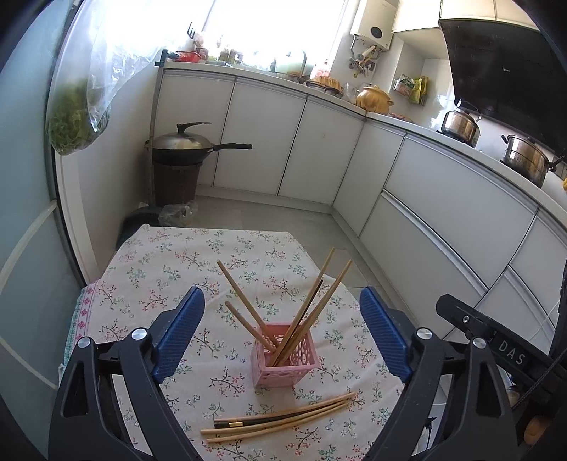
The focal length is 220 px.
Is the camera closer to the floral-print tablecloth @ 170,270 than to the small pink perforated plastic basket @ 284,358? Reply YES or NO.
NO.

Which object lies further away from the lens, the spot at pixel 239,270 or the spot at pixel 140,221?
The spot at pixel 140,221, it's more distant.

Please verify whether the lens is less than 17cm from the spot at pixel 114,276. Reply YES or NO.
NO.

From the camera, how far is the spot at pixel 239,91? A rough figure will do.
About 95cm from the camera.

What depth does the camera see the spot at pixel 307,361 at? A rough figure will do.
Looks like 27cm.

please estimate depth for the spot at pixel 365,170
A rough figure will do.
Depth: 117cm.

